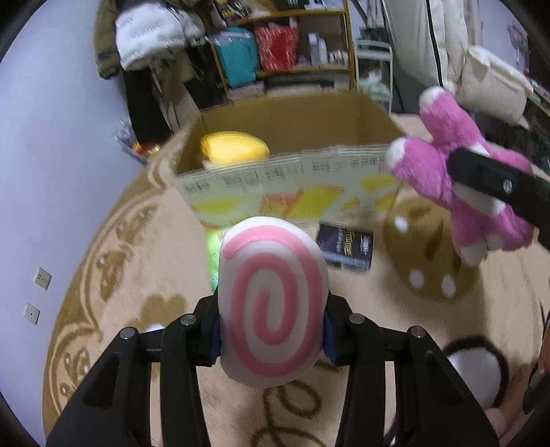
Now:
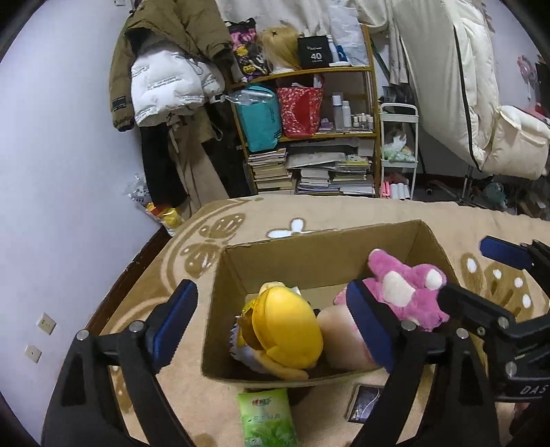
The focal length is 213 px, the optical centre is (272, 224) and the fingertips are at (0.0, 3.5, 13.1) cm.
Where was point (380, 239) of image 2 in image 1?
[331, 105]
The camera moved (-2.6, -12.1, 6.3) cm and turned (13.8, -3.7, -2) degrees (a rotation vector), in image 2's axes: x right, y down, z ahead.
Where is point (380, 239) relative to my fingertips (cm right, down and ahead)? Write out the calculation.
Match in image 1: (331, 105)
Lens distortion: too large to triangulate
Depth by eye ≈ 23.0 cm
Right of the camera ≈ 12.9 cm
Down from the camera ≈ 1.8 cm
From the fingertips = (right, down, depth) − fingertips = (12.9, 1.8, 23.0) − (0.0, 3.5, 13.1) = (12.9, -1.7, 9.9) cm
Would the fingertips close on that exact spot? no
